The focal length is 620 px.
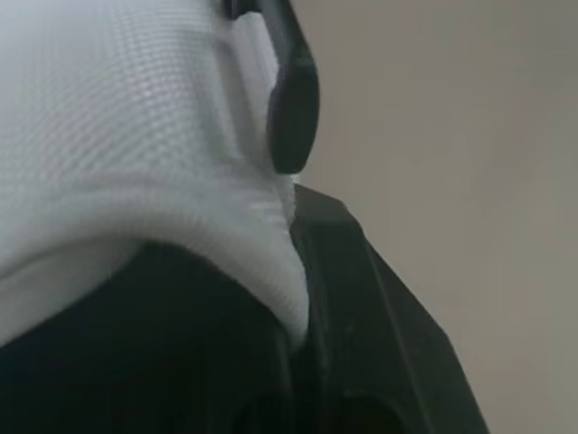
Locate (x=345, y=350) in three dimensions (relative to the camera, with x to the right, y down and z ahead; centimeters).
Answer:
(0.5, 1.3, 6.2)

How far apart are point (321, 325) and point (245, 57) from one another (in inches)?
1.23

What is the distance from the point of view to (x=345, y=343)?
0.204 feet

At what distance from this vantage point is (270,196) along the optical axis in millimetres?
68

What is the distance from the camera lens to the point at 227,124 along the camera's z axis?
67mm

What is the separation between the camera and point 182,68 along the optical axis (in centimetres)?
6.9

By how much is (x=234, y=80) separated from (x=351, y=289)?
27 millimetres

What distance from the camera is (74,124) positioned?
0.209ft

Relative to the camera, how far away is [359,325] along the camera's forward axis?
63mm

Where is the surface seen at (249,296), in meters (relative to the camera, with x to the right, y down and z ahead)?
(-0.004, 0.008, 0.063)

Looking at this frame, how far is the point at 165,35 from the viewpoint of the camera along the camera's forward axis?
0.237 feet

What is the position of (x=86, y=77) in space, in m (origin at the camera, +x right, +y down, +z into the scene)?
(-0.023, -0.016, 0.068)

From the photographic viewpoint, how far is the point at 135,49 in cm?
7.0

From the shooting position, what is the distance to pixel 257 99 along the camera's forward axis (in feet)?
0.222
